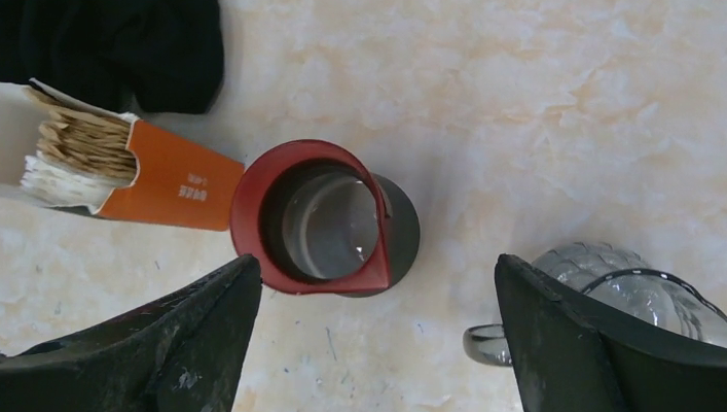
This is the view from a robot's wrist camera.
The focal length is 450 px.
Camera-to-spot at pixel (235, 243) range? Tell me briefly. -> 0.213 metres from the camera.
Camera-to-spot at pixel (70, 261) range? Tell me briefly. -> 0.377 metres from the camera.
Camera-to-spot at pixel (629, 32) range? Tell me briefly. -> 0.316 metres from the camera.
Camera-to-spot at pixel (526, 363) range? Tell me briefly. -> 0.116 metres from the camera.
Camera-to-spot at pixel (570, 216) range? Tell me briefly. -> 0.307 metres from the camera.
